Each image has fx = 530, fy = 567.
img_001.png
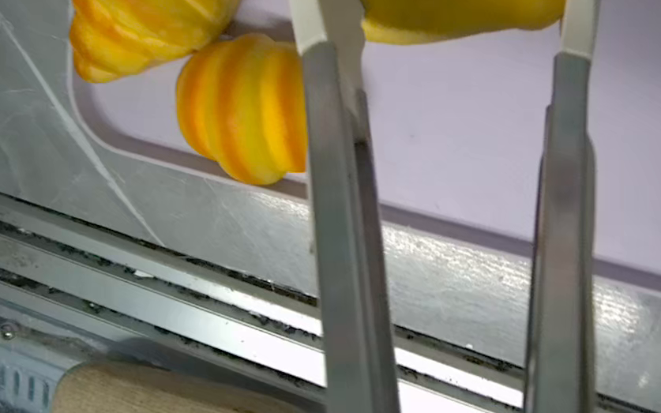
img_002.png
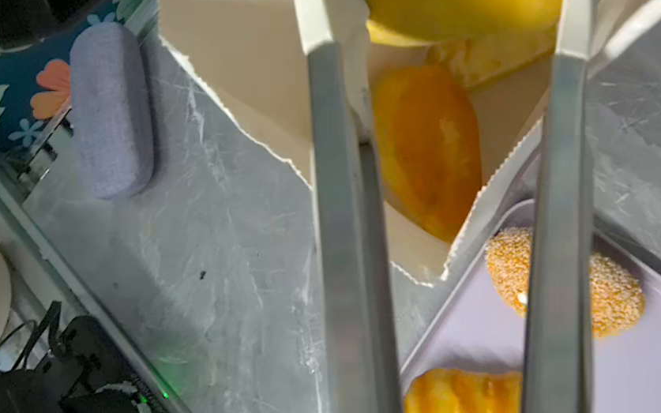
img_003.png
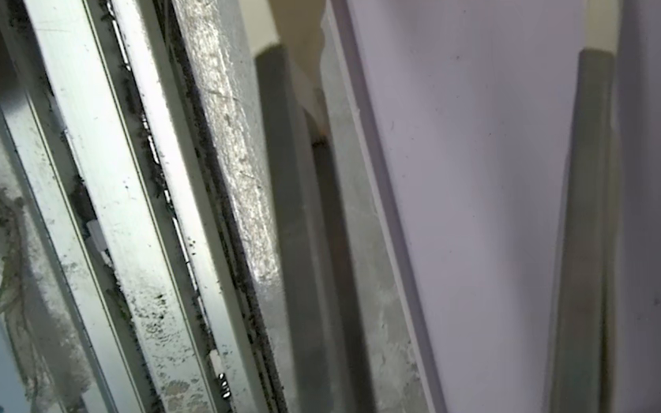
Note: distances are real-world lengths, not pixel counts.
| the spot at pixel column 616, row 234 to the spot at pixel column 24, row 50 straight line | 24.8 centimeters |
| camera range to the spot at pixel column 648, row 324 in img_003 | 23.2 centimeters |
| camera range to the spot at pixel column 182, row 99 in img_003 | 22.9 centimeters |
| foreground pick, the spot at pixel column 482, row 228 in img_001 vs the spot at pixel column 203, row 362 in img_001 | the spot at pixel column 482, row 228 in img_001 |
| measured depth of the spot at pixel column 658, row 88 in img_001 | 22.6 centimeters |
